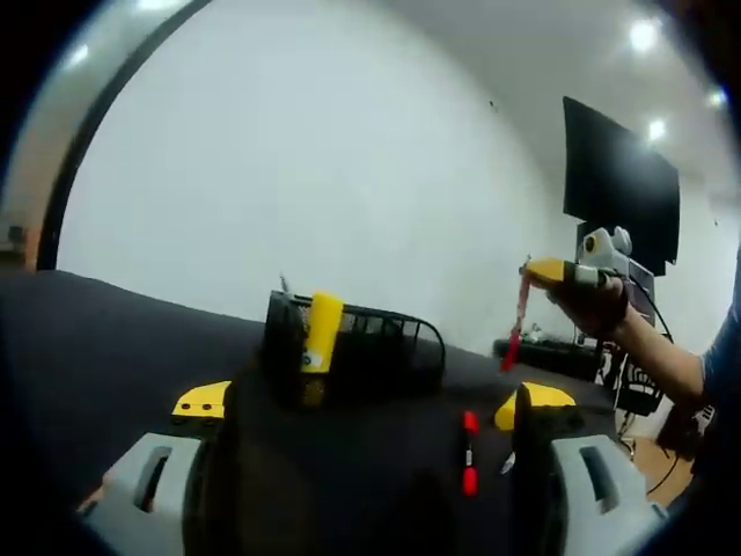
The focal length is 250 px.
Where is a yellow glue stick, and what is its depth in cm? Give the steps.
Pixel: (321, 334)
Edge pixels: (308, 331), (336, 336)
Span in the image = √((336 − 308)² + (336 − 331)²) = 28 px
Real span ≈ 2.5 cm
Depth = focal length × real span ÷ span in the image = 250 × 2.5 ÷ 28 = 22.3 cm
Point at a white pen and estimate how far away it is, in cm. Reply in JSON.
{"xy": [510, 462], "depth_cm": 13.3}
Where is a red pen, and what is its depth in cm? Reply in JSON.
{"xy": [514, 336], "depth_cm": 24.1}
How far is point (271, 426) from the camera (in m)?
0.157
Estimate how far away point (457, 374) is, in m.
0.434
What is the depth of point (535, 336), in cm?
129.0
